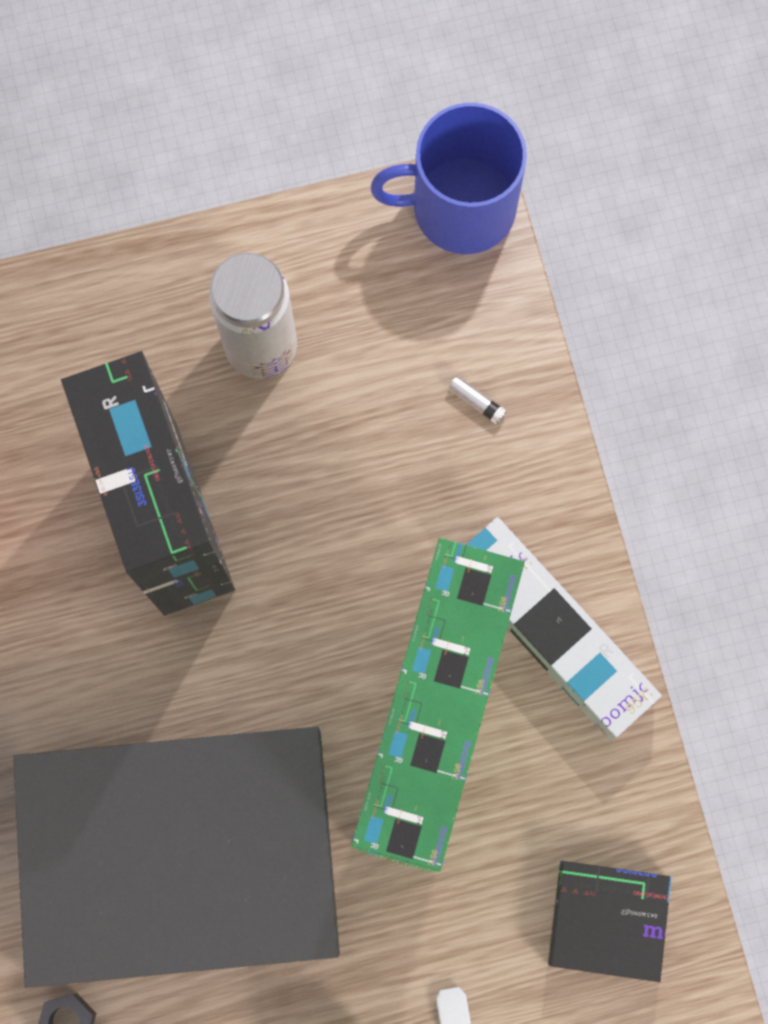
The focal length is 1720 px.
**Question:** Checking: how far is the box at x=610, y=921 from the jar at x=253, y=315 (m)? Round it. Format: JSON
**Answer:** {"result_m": 0.5}

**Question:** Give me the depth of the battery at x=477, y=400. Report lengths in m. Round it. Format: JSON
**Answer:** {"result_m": 1.4}

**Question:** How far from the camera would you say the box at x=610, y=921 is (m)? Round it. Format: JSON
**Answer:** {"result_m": 1.3}

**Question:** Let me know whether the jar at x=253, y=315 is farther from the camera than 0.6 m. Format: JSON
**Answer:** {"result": true}

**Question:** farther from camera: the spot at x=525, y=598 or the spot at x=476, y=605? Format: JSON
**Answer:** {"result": "spot at x=525, y=598"}

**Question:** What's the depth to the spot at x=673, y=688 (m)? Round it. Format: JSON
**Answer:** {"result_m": 2.3}

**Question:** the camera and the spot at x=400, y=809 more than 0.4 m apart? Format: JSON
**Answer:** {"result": true}

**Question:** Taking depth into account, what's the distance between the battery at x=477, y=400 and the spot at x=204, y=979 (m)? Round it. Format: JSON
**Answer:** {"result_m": 0.5}

